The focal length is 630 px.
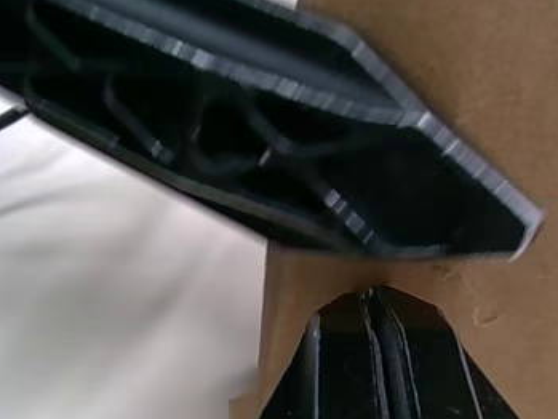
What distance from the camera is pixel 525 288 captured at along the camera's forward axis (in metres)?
0.087

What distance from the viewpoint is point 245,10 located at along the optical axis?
3.18 inches

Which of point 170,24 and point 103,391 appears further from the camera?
point 103,391

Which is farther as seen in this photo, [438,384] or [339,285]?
[339,285]

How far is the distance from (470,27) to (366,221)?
0.027m

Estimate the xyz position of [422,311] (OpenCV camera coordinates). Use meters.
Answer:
(0.018, 0.013, 0.077)

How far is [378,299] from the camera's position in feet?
0.266

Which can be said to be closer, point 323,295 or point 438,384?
point 438,384

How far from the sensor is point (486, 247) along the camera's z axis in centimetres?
8.1

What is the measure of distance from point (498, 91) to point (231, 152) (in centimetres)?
3.5

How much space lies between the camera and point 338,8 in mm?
80

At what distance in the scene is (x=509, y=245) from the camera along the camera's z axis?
80 millimetres

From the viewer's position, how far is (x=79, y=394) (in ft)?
0.603

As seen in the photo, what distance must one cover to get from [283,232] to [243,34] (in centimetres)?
2.6

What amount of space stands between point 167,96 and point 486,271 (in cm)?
5.0

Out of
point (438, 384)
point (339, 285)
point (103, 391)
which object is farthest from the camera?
point (103, 391)

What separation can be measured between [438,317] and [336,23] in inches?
1.48

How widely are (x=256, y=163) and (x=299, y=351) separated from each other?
2.5 cm

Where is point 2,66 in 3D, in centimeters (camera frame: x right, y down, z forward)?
(-4.0, -2.0, 9.6)

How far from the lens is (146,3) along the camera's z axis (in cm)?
8.3

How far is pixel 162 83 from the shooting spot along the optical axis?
0.276 feet

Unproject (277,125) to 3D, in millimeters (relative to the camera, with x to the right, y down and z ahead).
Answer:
(0, -10, 82)

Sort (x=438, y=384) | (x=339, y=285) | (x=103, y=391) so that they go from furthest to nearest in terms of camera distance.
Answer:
(x=103, y=391)
(x=339, y=285)
(x=438, y=384)
